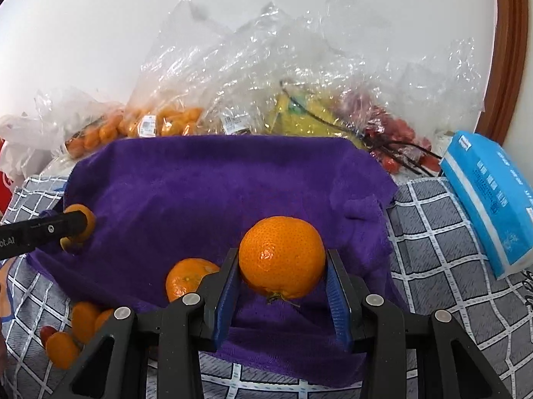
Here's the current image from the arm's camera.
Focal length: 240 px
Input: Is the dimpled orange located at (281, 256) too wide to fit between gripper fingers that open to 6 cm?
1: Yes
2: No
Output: 2
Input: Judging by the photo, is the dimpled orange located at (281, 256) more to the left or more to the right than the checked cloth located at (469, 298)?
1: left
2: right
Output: 1
